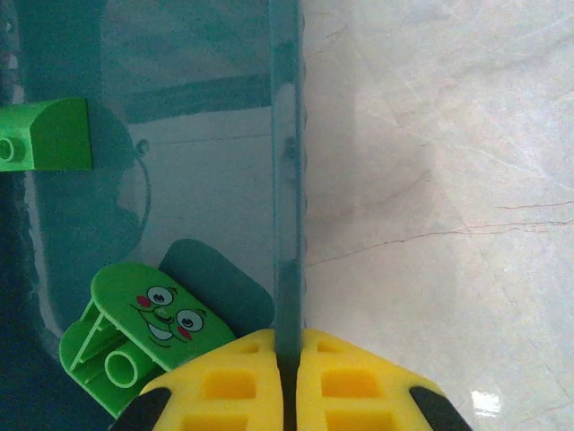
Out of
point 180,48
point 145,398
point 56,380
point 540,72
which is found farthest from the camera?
point 56,380

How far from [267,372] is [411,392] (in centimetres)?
2.6

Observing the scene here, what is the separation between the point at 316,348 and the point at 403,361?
74 millimetres

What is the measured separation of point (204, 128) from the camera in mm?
139

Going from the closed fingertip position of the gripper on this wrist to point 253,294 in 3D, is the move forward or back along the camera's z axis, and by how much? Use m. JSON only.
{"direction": "forward", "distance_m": 0.049}

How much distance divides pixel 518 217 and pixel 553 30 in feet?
0.194

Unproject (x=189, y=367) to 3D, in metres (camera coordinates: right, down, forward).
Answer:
(-0.019, 0.030, 0.070)

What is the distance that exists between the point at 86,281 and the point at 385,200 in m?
0.142

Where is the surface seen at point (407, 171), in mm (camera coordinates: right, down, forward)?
(45, -16, 126)

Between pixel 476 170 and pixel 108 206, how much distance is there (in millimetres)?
151

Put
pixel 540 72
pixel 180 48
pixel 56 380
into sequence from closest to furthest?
pixel 540 72 → pixel 180 48 → pixel 56 380

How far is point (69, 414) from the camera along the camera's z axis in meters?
0.155

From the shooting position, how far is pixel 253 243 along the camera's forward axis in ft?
0.457

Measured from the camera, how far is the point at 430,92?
0.396 feet

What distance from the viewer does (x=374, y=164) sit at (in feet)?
0.424

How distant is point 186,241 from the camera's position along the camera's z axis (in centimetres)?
14.9

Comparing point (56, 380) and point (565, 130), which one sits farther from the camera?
point (56, 380)

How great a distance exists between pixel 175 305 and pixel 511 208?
0.415 feet

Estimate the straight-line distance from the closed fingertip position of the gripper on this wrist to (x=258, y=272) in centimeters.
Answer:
5.0

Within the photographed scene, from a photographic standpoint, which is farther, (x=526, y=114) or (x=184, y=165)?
(x=184, y=165)

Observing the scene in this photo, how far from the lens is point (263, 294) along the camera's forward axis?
0.141 metres

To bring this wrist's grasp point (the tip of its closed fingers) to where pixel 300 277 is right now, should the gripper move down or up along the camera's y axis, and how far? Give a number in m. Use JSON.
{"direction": "up", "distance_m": 0.022}

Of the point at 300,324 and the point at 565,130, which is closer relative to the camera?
the point at 300,324

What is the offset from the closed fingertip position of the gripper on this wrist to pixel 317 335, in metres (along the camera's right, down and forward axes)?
(0.007, -0.007, -0.008)

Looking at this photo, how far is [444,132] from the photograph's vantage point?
121 millimetres

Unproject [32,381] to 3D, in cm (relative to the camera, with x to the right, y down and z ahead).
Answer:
(-11.6, 7.6, 16.2)

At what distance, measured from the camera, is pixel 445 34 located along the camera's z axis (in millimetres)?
117
